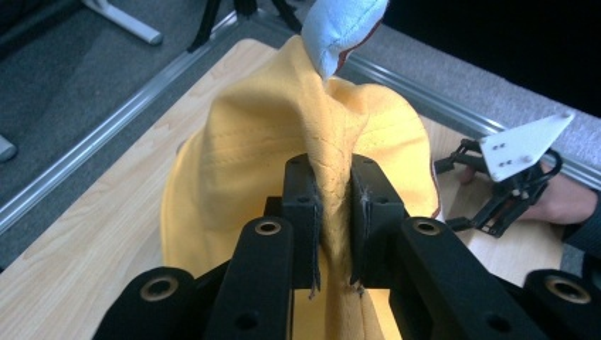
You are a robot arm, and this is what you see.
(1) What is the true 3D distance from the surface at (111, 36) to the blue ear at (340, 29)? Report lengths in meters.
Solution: 1.720 m
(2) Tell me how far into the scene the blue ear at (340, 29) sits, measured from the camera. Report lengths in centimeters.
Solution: 9.0 cm
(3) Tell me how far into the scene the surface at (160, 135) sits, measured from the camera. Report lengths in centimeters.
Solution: 47.5 cm
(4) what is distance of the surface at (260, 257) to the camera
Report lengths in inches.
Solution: 2.5 in
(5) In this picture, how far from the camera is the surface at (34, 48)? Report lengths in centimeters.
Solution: 138.1 cm
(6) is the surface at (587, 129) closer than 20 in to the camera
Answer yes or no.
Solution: no
